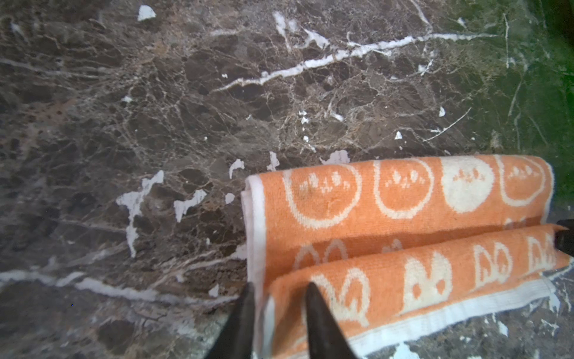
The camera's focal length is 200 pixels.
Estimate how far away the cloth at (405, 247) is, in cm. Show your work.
Physical size ≈ 11.2 cm
Edge pixels: (398, 159), (414, 338)
Size in pixels = √((414 − 398)² + (338 − 159)²) = 180 px
Distance from the camera = focal length × physical size / size in pixels = 200 × 11.2 / 180 = 12.4 cm
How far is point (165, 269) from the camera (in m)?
0.113
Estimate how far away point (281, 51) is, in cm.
14.1
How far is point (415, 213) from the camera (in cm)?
13.6
